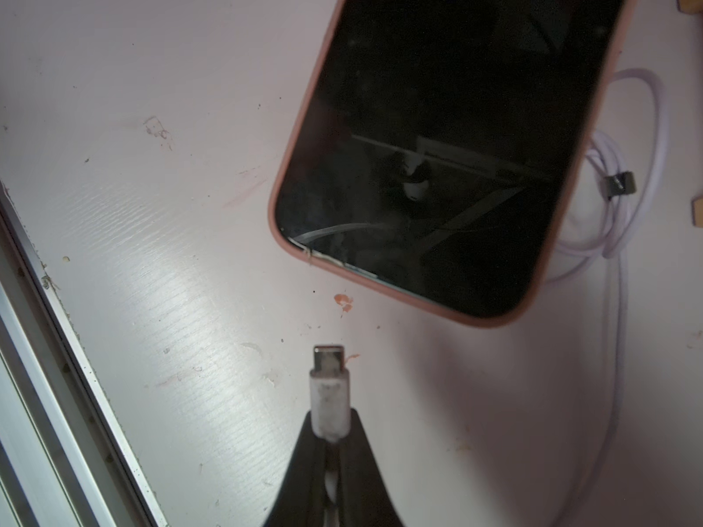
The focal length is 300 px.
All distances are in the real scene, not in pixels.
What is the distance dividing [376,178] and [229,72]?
18.3 centimetres

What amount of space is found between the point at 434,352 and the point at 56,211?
0.266 m

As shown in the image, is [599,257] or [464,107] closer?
[464,107]

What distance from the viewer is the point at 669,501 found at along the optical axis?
0.217 meters

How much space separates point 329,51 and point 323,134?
0.025 m

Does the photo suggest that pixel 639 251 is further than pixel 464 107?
Yes

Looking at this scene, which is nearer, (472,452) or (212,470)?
(212,470)

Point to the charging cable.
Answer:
(615, 205)

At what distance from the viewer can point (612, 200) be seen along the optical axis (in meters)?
0.217

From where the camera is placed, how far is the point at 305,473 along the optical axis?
0.068 metres

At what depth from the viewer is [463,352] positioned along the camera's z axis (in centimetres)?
20.6

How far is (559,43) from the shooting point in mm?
81

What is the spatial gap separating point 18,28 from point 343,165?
28.1cm

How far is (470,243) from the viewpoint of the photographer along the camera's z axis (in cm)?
7.8

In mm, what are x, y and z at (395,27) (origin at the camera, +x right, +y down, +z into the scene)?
(12, -63, 85)

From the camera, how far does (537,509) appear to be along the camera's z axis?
0.205 meters

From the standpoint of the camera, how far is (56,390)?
171 millimetres

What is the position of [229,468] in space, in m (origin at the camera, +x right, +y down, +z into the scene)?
(-0.077, 0.120, 0.181)
